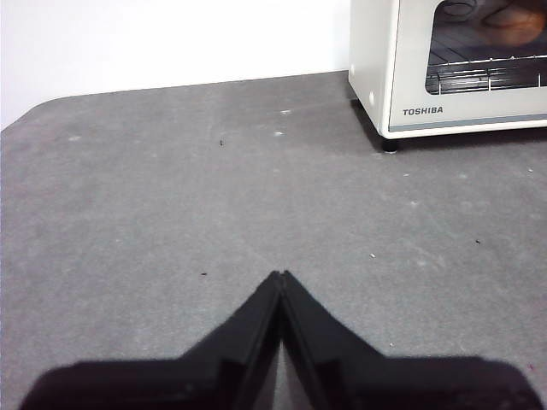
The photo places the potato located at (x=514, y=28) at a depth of 36 centimeters.
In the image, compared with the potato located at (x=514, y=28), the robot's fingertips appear lower.
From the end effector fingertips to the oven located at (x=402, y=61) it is 32 centimeters.
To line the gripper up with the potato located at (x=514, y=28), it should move 22 centimeters right and 10 centimeters up.
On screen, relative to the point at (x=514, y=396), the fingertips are higher.
